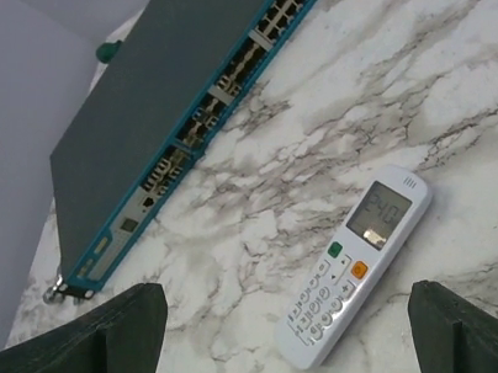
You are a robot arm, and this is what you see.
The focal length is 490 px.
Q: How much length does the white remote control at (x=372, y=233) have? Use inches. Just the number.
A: 5.6
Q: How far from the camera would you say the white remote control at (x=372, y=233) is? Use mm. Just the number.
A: 304
